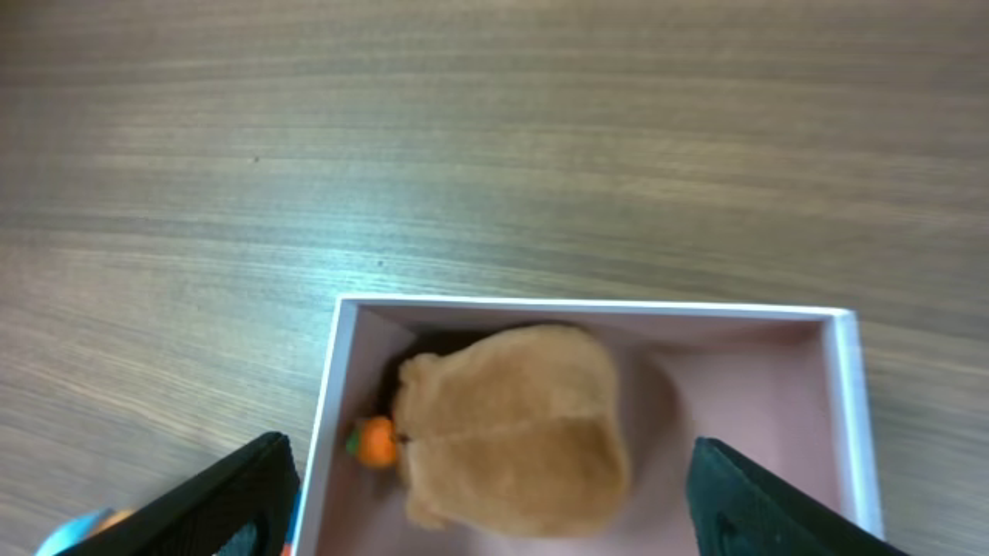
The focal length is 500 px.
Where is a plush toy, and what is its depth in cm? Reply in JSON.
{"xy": [506, 447], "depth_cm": 19.1}
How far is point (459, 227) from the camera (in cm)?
31.7
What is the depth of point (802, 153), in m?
0.277
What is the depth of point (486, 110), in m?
0.340
